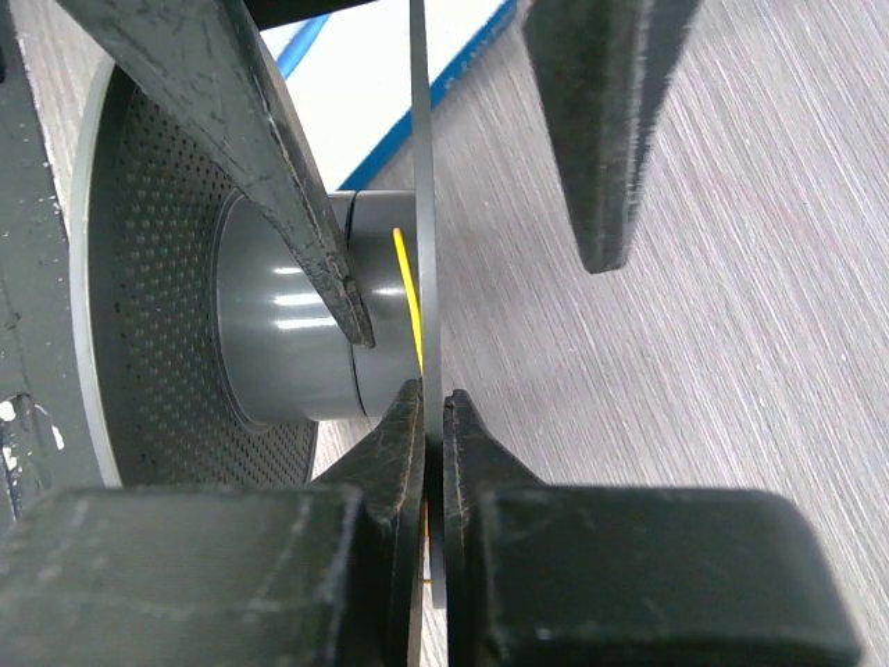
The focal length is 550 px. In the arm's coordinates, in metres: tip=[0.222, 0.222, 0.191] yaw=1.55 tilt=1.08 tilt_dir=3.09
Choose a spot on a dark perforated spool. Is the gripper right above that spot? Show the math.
Dark perforated spool: at (177, 431)
Going straight down, the gripper lands at: (436, 398)
Error right in the image ≈ -0.063 m
Error up in the image ≈ -0.010 m
Image right, in the arm's axes = (cos(yaw), sin(yaw)) = (cos(1.55), sin(1.55)) = (0.021, 1.000)
Image up, in the arm's axes = (-sin(yaw), cos(yaw)) = (-1.000, 0.021)
Move = error right * image right + error up * image up = -0.063 * (0.021, 1.000) + (-0.010) * (-1.000, 0.021) = (0.009, -0.063) m
Goal = tip + move = (0.222, 0.222) + (0.009, -0.063) = (0.231, 0.159) m
Distance to move = sqrt(0.009^2 + (-0.063)^2) = 0.064 m
Lined up (within 0.02 m)? 0.064 >= 0.02, so no
